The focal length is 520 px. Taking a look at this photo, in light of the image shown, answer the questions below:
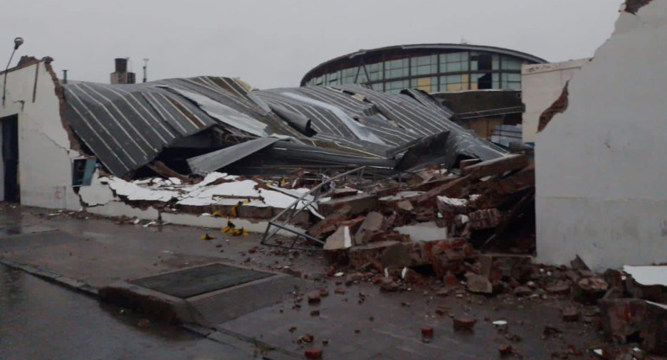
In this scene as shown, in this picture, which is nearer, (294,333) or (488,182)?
(294,333)

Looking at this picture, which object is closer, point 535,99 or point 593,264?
point 593,264

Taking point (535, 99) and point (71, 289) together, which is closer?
point (71, 289)

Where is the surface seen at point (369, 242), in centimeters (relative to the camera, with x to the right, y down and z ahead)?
(53, 92, 766)

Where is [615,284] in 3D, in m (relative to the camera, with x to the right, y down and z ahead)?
(2.80, 1.04, 5.21)

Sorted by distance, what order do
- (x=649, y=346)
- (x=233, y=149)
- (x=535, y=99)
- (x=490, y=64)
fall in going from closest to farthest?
(x=649, y=346) → (x=233, y=149) → (x=535, y=99) → (x=490, y=64)

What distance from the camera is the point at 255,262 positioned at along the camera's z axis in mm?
8289

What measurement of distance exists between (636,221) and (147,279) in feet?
19.8

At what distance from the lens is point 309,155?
1564 centimetres

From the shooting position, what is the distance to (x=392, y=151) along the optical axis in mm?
15133

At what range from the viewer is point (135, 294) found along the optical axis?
5.97 m

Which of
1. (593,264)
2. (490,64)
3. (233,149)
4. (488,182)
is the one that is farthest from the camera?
(490,64)

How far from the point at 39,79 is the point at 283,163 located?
30.8ft

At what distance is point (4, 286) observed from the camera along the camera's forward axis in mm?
7188

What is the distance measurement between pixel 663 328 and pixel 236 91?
2182cm

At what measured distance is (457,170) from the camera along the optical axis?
14539 millimetres

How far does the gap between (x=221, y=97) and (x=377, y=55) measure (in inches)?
1344

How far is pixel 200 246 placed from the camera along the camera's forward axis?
9.94 meters

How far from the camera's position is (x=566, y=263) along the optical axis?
6414 mm

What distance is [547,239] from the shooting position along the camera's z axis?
21.6ft

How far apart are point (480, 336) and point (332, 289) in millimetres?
2247

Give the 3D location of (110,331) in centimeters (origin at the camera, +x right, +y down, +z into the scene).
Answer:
(-222, 151, 523)

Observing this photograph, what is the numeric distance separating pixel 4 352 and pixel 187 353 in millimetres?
1655
